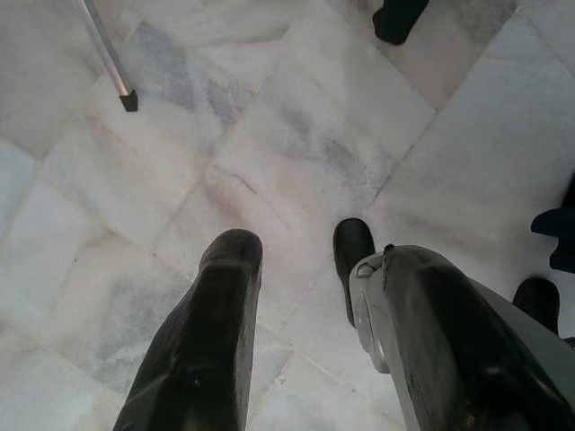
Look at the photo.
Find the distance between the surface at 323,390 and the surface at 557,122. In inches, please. 24.7 in
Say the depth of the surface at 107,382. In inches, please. 26.5 in
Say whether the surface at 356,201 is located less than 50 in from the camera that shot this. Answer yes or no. yes
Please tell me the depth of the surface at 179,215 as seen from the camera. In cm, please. 66.5 cm
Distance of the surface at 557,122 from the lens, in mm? 631 mm
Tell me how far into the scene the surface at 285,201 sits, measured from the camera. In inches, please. 25.8 in
